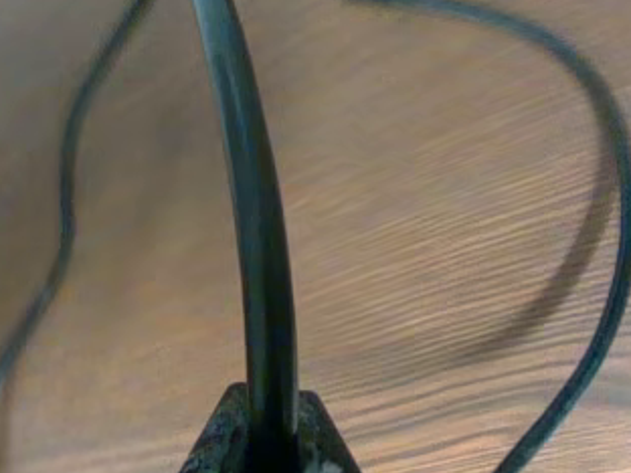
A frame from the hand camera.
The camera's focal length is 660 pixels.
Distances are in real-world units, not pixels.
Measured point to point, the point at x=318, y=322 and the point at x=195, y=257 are 0.062 m apart.
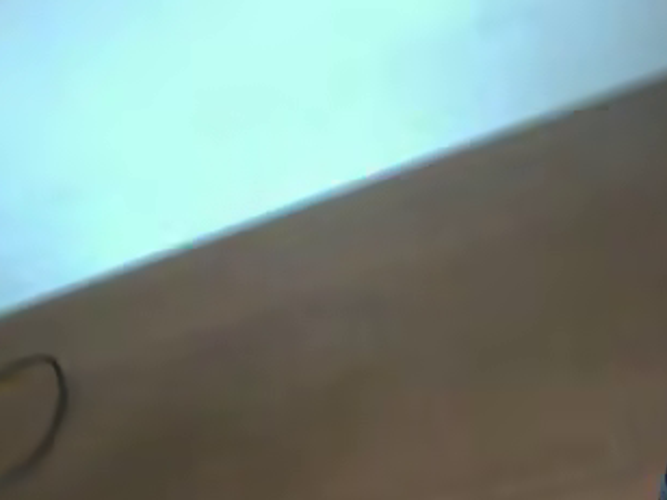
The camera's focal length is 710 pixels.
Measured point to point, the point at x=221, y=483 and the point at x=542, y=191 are 0.407 m apart.
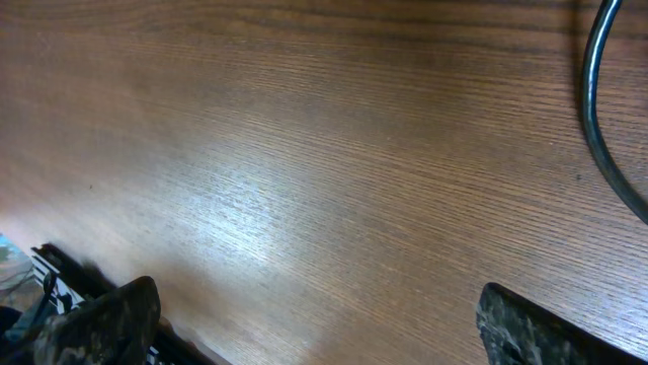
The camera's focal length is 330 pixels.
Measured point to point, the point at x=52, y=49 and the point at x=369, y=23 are 0.408 m apart.
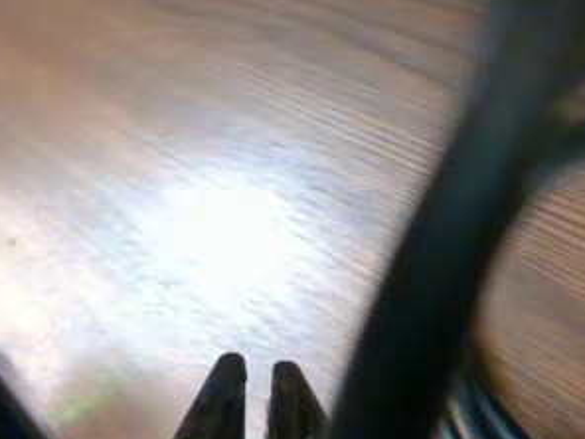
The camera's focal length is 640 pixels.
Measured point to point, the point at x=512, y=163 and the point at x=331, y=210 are 0.068 m apart.
